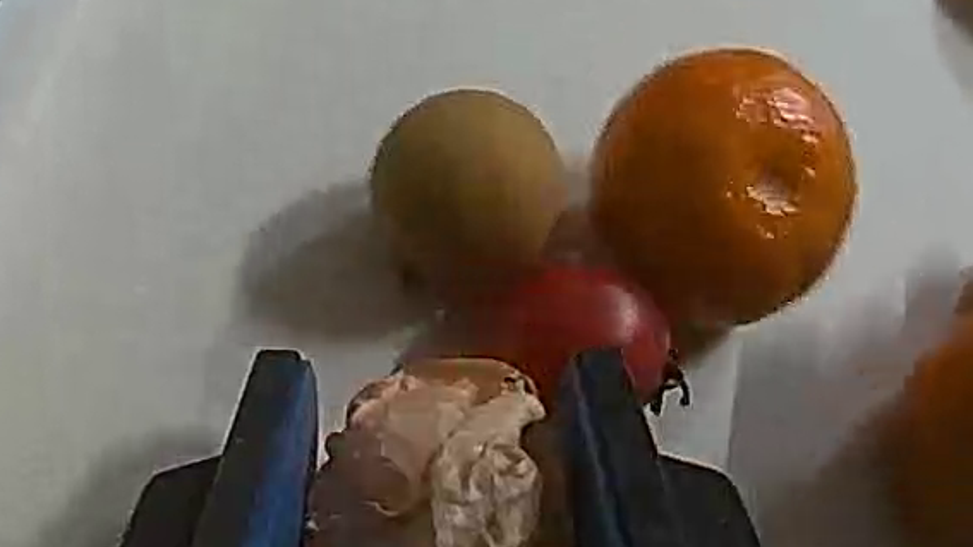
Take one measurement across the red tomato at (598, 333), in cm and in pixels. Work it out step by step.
Physical span ~ 2.3 cm
Opposite edges: (481, 341), (667, 329)
Apparent span = sqrt((667 - 481)**2 + (341 - 329)**2) = 186 px
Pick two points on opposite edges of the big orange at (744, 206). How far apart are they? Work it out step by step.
Physical span ~ 3.5 cm
Opposite edges: (641, 83), (811, 286)
Apparent span = sqrt((811 - 641)**2 + (286 - 83)**2) = 265 px
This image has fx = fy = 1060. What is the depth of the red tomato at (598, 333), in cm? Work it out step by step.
Depth = focal length * physical span / apparent span = 1060 * 2.3 / 186 = 13.1 cm
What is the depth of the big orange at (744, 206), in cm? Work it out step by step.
Depth = focal length * physical span / apparent span = 1060 * 3.5 / 265 = 14.0 cm
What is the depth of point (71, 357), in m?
0.136
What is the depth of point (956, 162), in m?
0.176
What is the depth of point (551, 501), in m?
0.108
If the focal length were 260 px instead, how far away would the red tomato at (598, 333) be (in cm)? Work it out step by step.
Depth = focal length * physical span / apparent span = 260 * 2.3 / 186 = 3.2 cm
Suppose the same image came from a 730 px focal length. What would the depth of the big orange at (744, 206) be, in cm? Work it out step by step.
Depth = focal length * physical span / apparent span = 730 * 3.5 / 265 = 9.6 cm
